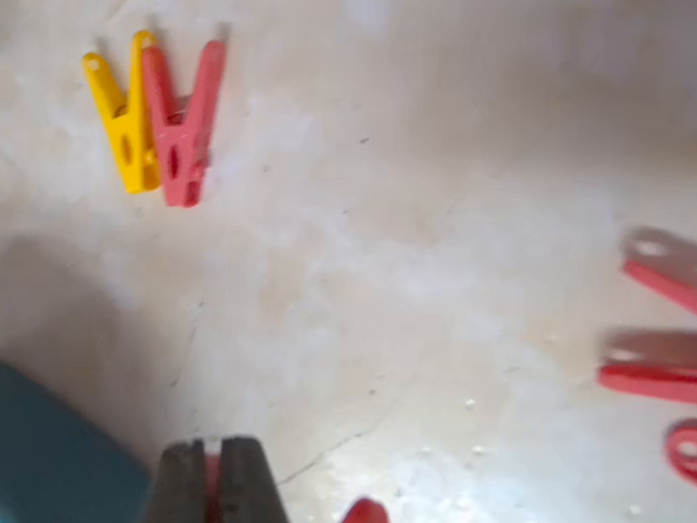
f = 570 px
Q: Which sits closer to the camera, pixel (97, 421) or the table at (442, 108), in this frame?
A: The table at (442, 108) is in front.
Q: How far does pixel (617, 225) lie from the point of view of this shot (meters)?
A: About 0.169 m from the camera.
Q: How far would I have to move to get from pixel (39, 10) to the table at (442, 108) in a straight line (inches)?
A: I'd say 6.7 in.
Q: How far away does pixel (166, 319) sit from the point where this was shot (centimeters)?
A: Estimated at 21.4 cm.
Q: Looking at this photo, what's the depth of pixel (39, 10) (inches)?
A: Maybe 8.2 in.
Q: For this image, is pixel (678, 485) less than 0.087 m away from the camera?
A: no
